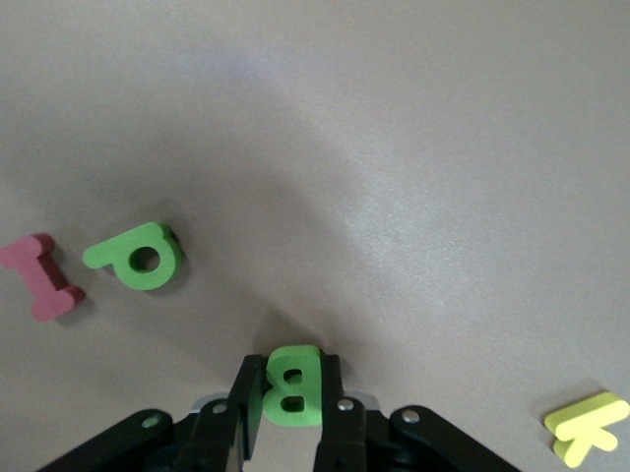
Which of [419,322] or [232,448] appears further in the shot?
[419,322]

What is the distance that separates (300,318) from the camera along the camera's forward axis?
15.8 cm

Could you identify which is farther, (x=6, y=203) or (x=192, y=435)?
(x=6, y=203)

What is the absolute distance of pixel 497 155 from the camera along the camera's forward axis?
154 millimetres

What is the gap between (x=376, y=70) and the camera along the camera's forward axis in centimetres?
14.7

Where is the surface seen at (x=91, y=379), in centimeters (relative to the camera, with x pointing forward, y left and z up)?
(15.6, 9.4, -5.9)

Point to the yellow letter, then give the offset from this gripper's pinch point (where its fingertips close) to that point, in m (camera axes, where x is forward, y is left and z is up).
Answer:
(585,427), offset (-0.001, -0.126, -0.022)

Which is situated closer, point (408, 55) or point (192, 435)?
point (192, 435)

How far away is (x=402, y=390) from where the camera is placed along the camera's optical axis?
6.45 inches

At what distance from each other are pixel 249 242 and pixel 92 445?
0.269ft

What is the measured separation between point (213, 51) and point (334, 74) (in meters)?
0.05

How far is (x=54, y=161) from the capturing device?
0.477ft

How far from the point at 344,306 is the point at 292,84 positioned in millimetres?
91

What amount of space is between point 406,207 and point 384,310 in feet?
0.14

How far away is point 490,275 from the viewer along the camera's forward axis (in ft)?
0.52

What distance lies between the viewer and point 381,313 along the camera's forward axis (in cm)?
15.9

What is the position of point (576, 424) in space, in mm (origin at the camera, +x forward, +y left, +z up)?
(163, -112, -81)

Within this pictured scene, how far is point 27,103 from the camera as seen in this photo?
0.14 meters
